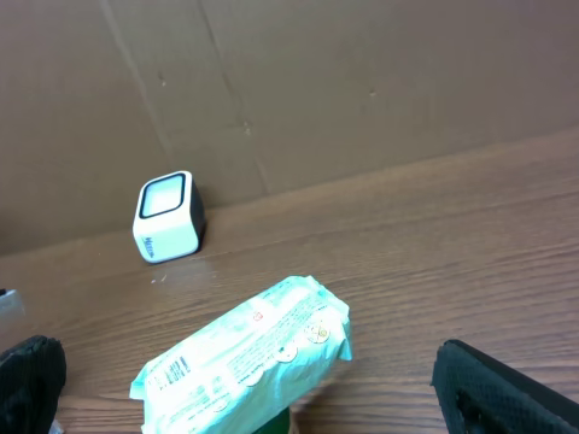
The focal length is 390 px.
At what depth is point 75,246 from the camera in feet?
2.330

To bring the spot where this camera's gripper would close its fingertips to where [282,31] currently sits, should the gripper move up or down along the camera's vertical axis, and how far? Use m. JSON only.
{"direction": "up", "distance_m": 0.286}

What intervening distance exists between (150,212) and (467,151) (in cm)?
46.1

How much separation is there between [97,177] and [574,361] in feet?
2.256

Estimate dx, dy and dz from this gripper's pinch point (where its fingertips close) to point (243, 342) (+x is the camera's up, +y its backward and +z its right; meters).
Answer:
(-0.034, -0.117, -0.016)

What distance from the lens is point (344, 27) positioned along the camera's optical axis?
521 millimetres

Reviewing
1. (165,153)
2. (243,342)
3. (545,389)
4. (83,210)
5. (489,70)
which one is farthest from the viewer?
(83,210)

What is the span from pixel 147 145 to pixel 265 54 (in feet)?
0.805

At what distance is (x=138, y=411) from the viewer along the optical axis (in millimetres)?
324

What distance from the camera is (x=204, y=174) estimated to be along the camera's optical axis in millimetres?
647

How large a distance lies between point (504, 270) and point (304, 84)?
35.3 cm

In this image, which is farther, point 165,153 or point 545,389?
point 165,153

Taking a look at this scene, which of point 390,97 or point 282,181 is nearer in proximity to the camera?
point 390,97

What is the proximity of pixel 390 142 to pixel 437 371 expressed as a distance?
0.524 metres

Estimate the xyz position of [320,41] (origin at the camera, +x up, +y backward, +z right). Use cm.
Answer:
(23.7, -53.3, 4.0)

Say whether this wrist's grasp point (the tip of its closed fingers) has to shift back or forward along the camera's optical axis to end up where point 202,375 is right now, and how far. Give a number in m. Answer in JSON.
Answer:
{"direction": "forward", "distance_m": 0.104}

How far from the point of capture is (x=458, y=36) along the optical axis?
0.516 meters

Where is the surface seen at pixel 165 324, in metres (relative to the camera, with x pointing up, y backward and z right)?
(-0.119, -0.420, -0.137)

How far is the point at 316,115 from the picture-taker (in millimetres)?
582

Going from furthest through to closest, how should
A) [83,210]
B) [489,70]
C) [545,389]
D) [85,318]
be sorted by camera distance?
1. [83,210]
2. [489,70]
3. [85,318]
4. [545,389]

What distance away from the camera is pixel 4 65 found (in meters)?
0.590

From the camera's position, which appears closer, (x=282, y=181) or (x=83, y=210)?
(x=282, y=181)

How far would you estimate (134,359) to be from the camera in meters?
0.383

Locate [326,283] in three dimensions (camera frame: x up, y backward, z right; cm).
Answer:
(-6.9, -40.8, 3.6)

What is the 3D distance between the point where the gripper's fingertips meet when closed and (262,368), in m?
0.111

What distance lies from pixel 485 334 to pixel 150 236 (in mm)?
409

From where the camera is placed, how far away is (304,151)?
610 mm
